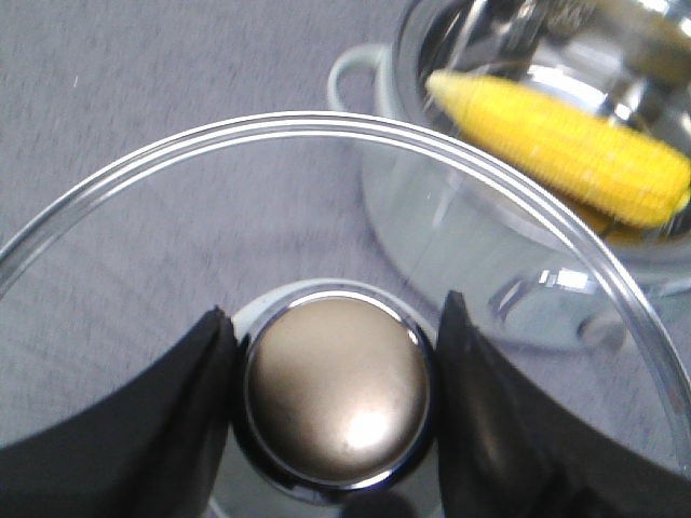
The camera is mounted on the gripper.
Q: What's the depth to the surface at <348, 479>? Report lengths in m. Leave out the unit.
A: 0.101
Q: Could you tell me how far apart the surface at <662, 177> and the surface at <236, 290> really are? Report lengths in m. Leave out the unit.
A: 0.282
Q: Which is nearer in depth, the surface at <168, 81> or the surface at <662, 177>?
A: surface at <662, 177>
